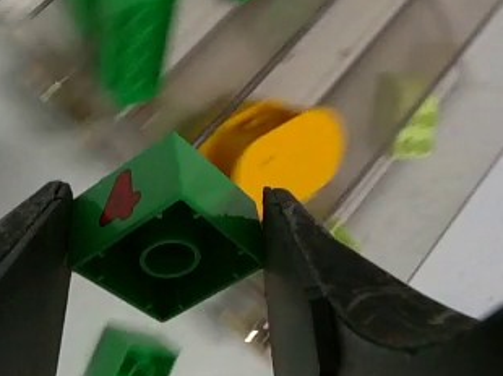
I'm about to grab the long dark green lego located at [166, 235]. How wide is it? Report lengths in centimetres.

3.7 centimetres

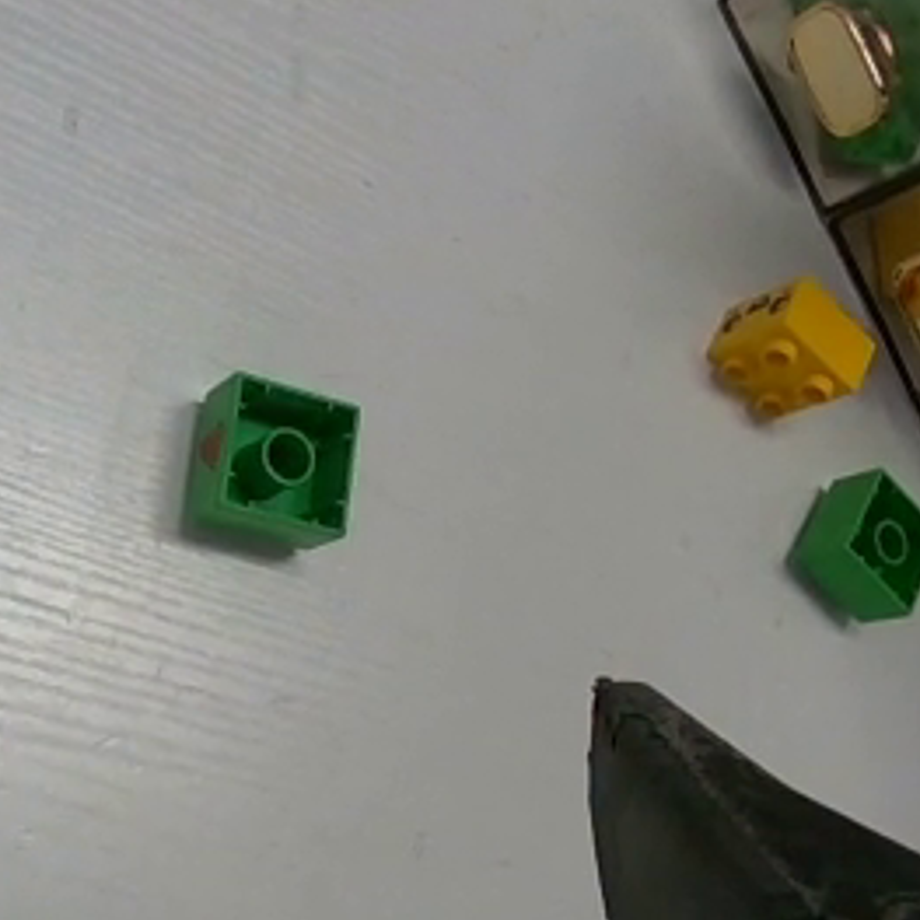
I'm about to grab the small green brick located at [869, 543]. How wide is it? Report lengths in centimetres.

4.0 centimetres

